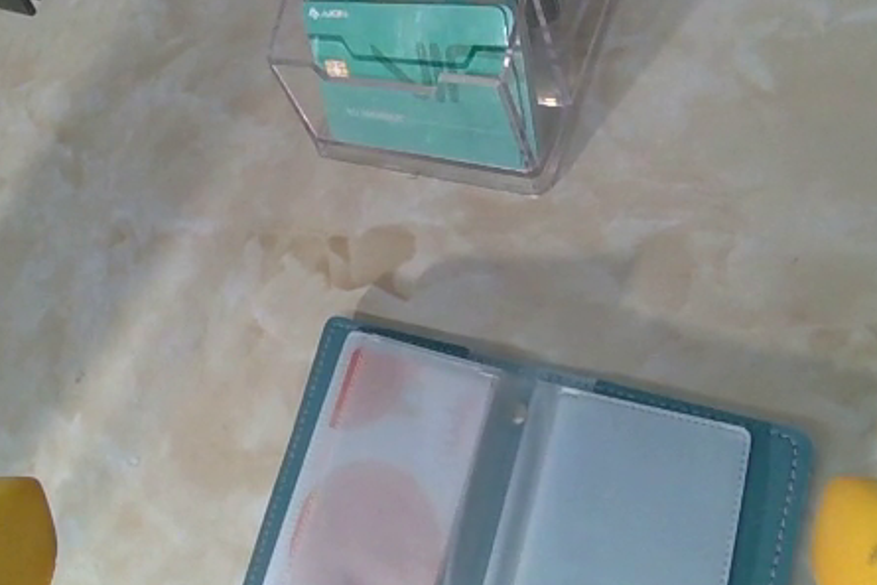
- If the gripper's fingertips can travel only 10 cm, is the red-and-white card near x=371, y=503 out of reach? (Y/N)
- Y
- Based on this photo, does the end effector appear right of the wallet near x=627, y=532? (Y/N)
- N
